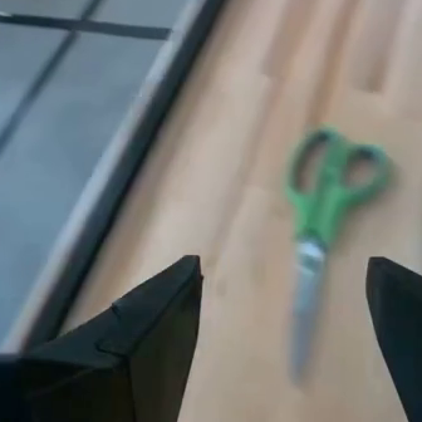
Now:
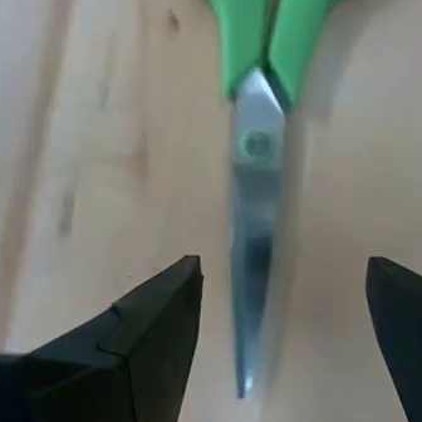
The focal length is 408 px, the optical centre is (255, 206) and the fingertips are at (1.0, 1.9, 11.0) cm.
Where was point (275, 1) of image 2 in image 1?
[321, 206]
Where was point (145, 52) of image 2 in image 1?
[265, 224]
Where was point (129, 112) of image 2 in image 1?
[255, 248]
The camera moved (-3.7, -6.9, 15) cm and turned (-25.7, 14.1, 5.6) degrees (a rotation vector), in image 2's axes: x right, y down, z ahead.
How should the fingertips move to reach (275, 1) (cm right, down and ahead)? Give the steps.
Same point in image 1: (321, 206)
Lens distortion: small
Corrected for the turn = (321, 206) rotated by (25.7, -14.1, -5.6) degrees = (210, 8)
Disparity in x = 210 − 275 = -65 px
Pixels from centre = 210 − 255 = -45 px
Depth = (focal length × move right − pixels from centre × move ahead) / disparity = (408 × (-3.7) − (-45) × 15) / (-65) = (-1509.6 − (-675)) / (-65) = -834.6 / (-65) = 12.8 cm
Right of the camera = (x − centre x) × depth / focal length = (275 − 255) × 12.8 / 408 = 0.6 cm
Down from the camera = (y − centre y) × depth / focal length = (1 − 206) × 12.8 / 408 = -6.4 cm
Offset = (right, down, depth) − fingertips = (0.6, -6.4, 12.8) − (1.0, 1.9, 11.0) = (-0.4, -8.3, 1.8) cm
Between the fingers? no
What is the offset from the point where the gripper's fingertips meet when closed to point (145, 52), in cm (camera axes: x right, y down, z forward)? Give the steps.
Same point in image 1: (265, 224)
Lens distortion: small, but the point shifts too little to triangulate reliably
Estimated depth ≈ 13.2 cm
Right of the camera = (x − centre x) × depth / focal length = (145 − 255) × 13.2 / 408 = -3.6 cm
Down from the camera = (y − centre y) × depth / focal length = (52 − 206) × 13.2 / 408 = -5.0 cm
Offset = (right, down, depth) − fingertips = (-3.6, -5.0, 13.2) − (1.0, 1.9, 11.0) = (-4.6, -6.9, 2.2) cm
Between the fingers? no
